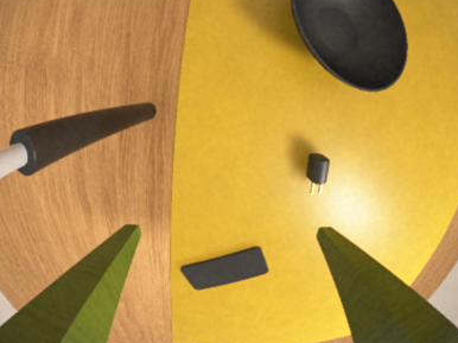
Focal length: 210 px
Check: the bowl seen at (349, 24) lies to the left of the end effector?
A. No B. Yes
A.
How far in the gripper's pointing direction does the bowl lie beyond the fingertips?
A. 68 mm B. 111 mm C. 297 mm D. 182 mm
D.
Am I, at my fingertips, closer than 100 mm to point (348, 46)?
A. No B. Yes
A.
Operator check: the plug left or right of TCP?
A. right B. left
A.
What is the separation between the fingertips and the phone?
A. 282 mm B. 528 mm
A.
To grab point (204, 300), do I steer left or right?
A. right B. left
B.
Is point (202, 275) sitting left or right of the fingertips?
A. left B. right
A.
